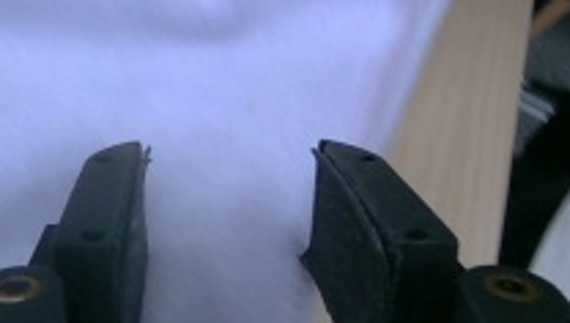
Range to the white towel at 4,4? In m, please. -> ~0.148 m
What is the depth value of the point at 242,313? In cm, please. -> ~12.9 cm
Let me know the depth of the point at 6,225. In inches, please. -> ~4.4 in
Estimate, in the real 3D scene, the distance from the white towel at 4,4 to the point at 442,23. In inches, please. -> ~6.3 in
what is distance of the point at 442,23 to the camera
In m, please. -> ~0.238 m
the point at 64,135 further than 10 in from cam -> no
